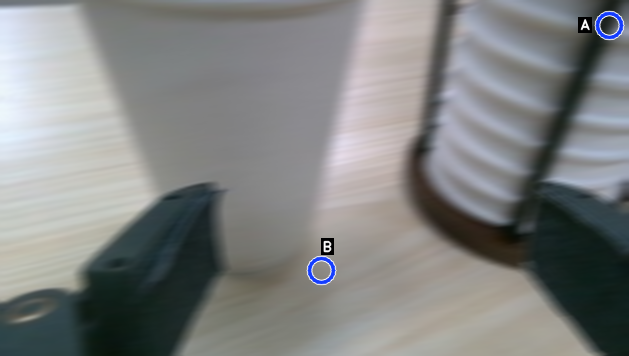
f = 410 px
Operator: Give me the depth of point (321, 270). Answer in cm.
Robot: 16.6
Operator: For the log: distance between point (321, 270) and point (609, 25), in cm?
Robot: 12.7
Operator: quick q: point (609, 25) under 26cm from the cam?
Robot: Yes
